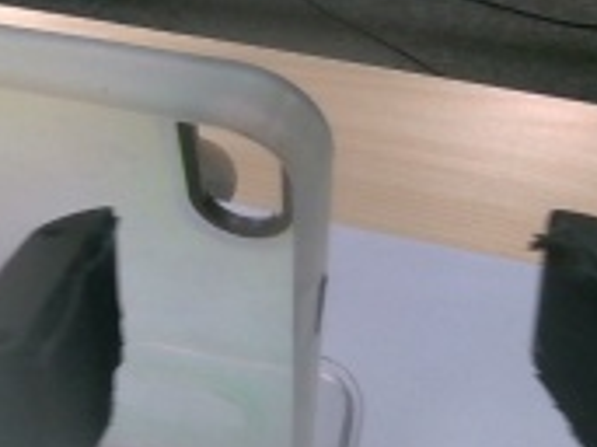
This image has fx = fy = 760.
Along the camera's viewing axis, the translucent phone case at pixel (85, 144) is 93 millimeters out.
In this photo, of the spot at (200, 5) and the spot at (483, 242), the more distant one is the spot at (200, 5).
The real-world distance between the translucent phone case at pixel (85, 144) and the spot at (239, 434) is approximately 104 millimeters.
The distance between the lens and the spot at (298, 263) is 103 millimeters.
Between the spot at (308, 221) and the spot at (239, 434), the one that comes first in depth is the spot at (308, 221).
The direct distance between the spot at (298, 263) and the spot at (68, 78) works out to 39 millimeters.
